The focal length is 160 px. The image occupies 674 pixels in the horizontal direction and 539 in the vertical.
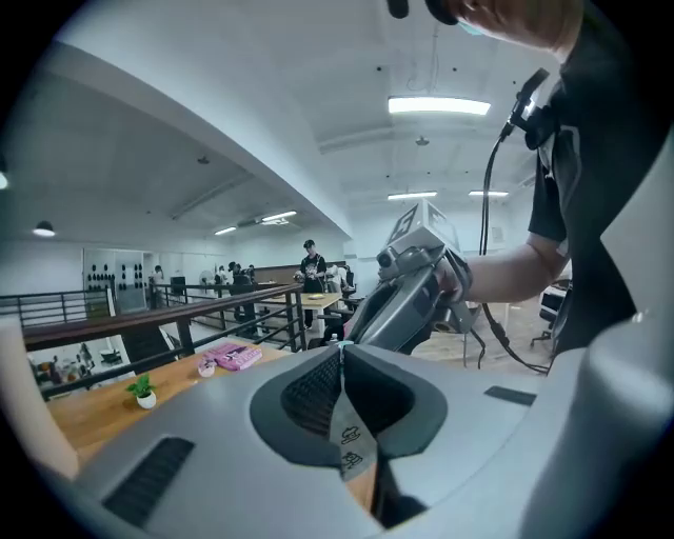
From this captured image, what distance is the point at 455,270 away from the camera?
5.39 inches

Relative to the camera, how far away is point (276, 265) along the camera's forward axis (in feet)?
18.64

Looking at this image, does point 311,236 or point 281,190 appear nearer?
point 281,190

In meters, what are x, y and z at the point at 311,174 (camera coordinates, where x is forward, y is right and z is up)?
(2.270, -0.424, 1.469)

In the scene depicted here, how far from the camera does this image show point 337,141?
2.40 meters

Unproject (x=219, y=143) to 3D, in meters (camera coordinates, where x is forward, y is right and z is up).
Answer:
(0.828, -0.874, 0.916)

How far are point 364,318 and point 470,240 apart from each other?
19.759ft

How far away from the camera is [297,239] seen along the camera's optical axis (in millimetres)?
5579

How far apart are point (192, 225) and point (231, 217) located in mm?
1558

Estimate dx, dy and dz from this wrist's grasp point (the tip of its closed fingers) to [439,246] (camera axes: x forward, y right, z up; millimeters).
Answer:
(34, 94, 74)

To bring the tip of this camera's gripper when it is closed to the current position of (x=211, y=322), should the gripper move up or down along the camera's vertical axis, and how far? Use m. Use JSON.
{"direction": "down", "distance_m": 1.015}

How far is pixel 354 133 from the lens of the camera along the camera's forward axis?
2267 millimetres

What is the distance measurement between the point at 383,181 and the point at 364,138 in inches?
67.00

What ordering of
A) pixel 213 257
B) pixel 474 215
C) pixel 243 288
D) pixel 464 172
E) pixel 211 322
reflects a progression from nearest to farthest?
1. pixel 243 288
2. pixel 211 322
3. pixel 464 172
4. pixel 474 215
5. pixel 213 257

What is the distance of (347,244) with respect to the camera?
5228 millimetres

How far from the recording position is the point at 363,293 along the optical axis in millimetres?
5231

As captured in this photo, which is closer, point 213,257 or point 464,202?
point 464,202

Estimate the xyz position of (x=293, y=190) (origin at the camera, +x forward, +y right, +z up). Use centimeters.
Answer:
(176.3, -53.9, 93.4)

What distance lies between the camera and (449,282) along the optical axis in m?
0.14

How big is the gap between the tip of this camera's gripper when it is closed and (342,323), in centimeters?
148.2

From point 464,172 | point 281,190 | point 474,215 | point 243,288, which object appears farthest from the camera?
point 474,215

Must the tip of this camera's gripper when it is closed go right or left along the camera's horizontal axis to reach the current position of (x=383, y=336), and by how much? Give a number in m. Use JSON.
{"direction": "right", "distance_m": 0.025}

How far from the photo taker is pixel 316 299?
2.15 metres

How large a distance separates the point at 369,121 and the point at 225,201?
14.047ft

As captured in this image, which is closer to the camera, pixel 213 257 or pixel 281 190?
pixel 281 190

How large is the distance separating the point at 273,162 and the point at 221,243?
5953 mm

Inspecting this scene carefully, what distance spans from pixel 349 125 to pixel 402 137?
97.2cm
